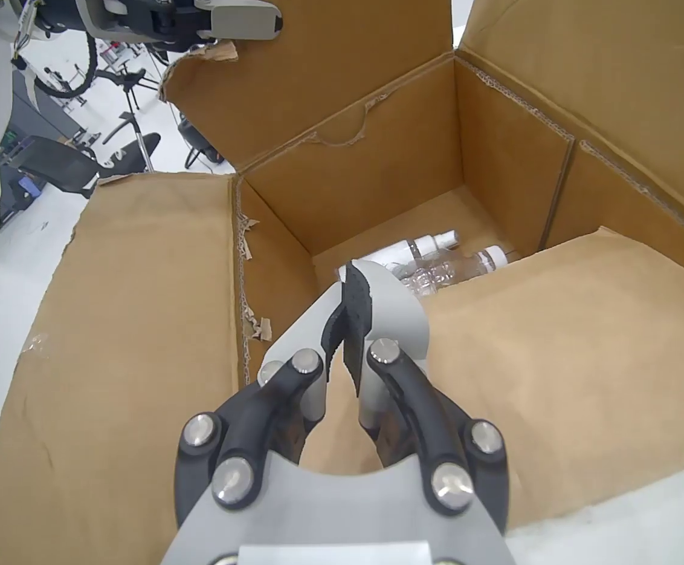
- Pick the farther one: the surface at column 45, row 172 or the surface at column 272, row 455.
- the surface at column 45, row 172
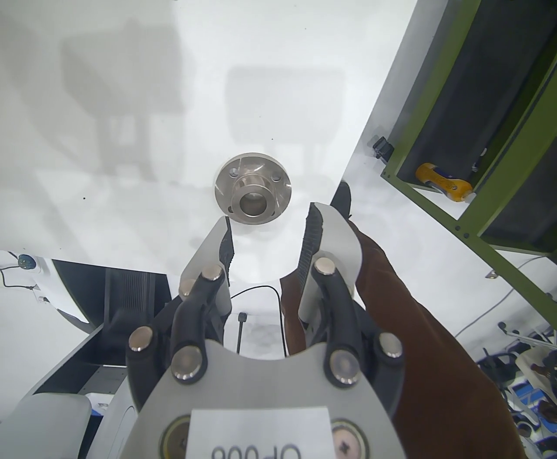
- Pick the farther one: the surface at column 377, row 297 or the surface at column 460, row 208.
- the surface at column 460, row 208
